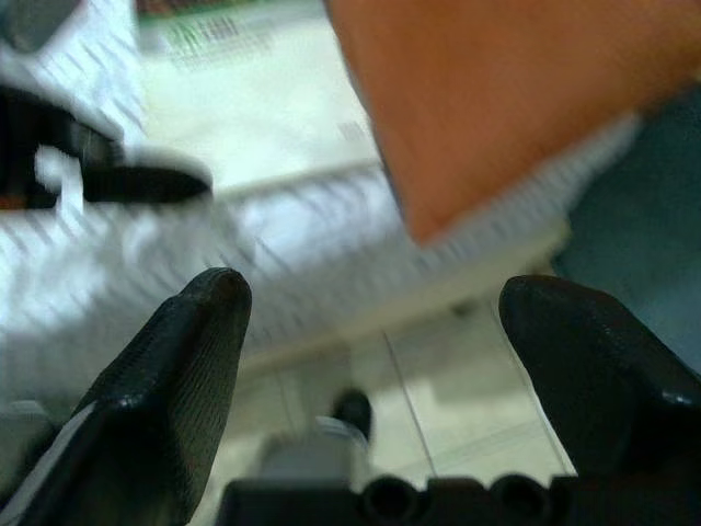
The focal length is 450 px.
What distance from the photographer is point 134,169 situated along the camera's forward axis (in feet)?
0.727

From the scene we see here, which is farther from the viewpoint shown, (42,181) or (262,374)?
(262,374)

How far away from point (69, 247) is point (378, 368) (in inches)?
20.51

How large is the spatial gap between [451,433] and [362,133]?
0.544 meters

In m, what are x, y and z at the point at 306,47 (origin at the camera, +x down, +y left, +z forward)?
(-0.171, 0.037, 0.357)

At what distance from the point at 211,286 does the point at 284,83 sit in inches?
11.73

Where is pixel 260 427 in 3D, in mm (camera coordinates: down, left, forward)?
(269, 145, 701)

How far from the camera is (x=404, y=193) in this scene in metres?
0.274

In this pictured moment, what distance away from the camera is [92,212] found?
0.318 metres

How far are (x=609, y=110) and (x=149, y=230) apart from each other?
0.294m

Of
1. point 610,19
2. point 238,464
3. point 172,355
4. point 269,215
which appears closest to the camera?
point 172,355

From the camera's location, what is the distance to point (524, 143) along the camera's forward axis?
8.91 inches

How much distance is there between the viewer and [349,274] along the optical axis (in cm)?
37.4

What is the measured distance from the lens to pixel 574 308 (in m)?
0.077

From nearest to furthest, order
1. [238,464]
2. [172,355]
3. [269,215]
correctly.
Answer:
[172,355], [269,215], [238,464]

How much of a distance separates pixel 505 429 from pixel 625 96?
0.618 meters

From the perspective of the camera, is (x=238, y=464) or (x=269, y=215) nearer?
(x=269, y=215)

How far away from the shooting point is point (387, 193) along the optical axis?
332 millimetres

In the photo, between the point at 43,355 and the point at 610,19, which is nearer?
the point at 610,19

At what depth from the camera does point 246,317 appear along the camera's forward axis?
10.6 cm

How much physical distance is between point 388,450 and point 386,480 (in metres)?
0.691

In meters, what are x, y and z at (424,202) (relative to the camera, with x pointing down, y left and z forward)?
(-0.034, -0.045, 0.269)

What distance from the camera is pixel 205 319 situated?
7.5 centimetres
